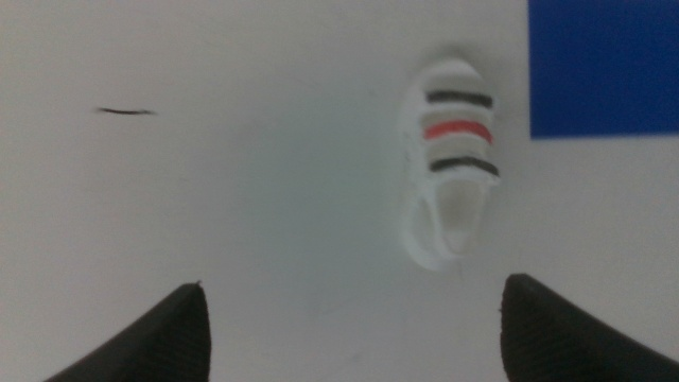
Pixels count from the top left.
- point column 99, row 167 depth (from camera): 289 mm
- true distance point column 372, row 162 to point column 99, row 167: 166 mm
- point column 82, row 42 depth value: 283 mm
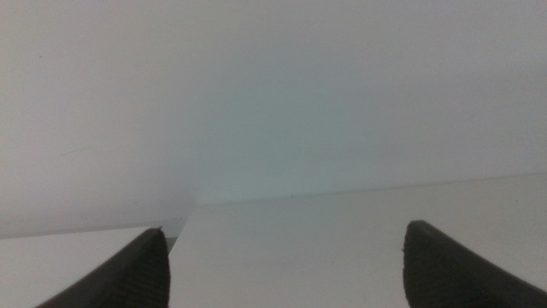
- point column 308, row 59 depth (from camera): 597 mm
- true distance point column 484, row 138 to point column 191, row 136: 486 mm
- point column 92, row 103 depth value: 624 mm
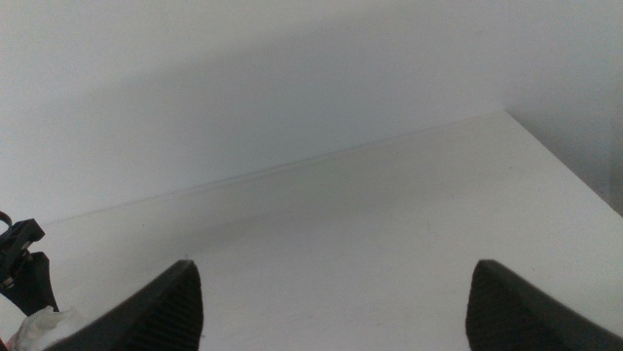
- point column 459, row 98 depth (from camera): 631 mm
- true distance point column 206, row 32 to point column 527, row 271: 475 mm
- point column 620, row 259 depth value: 342 mm
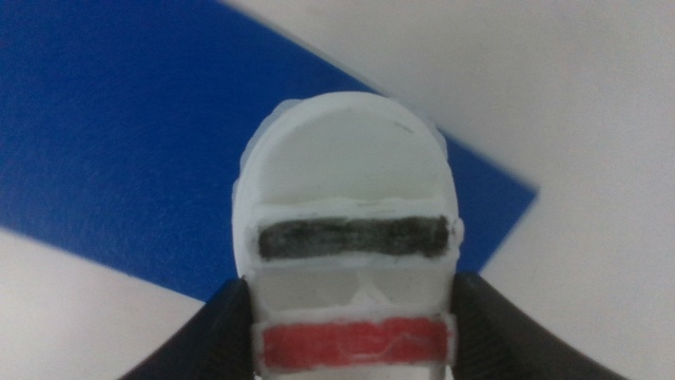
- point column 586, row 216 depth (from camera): 205 mm
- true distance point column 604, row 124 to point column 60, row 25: 196 mm
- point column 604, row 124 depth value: 190 mm
